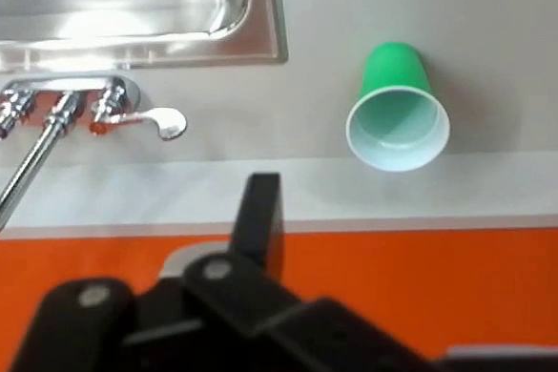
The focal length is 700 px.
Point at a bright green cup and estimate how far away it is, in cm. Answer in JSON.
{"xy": [394, 70], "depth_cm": 64.9}
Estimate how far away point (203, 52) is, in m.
0.723
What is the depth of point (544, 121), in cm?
75.3
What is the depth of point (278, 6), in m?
0.688
